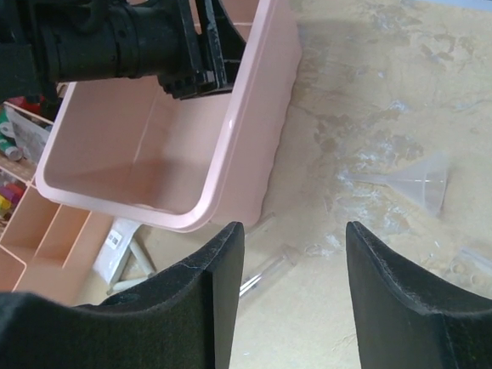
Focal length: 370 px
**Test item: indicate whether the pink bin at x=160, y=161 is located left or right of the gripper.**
left

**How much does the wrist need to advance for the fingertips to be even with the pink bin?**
26.2 centimeters

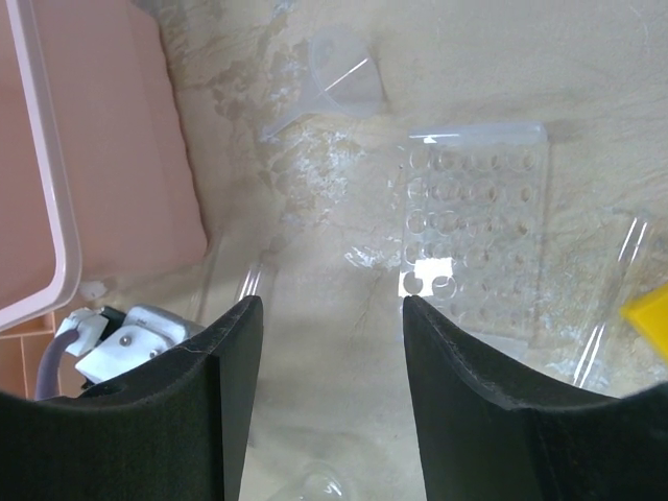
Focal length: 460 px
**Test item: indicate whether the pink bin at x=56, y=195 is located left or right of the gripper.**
left

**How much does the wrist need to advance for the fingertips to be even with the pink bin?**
12.3 centimeters

